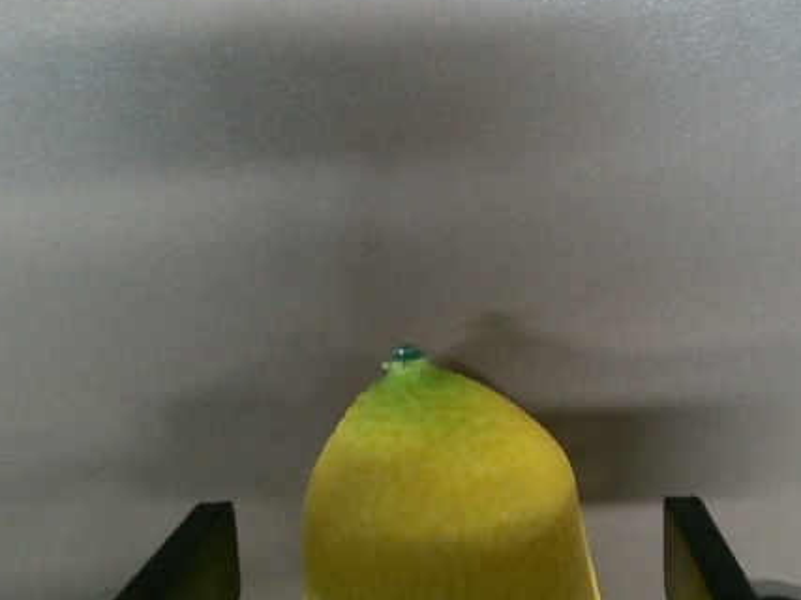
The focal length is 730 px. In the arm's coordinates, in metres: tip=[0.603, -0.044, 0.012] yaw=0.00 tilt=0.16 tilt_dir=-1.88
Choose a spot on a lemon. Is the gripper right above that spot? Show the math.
Lemon: pixel (451, 578)
Going straight down, the gripper lands at: (451, 509)
Gap right in the picture ~ 0.003 m
Gap up in the picture ~ 0.011 m (measured parallel to the ground, though from here the point appears below the landing spot)
Picture right, in the arm's axes = (cos(yaw), sin(yaw)) = (cos(0.00), sin(0.00)) = (1.000, 0.000)
Picture up, in the arm's axes = (-sin(yaw), cos(yaw)) = (0.000, 1.000)
Move = gap right * picture right + gap up * picture up = 0.003 * (1.000, 0.000) + 0.011 * (0.000, 1.000) = (0.003, 0.011) m
Target = tip + move = (0.603, -0.044) + (0.003, 0.011) = (0.606, -0.033) m
Distance to move = sqrt(0.003**2 + 0.011**2) = 0.011 m
Lined up (within 0.02 m)? 0.011 < 0.02, so yes
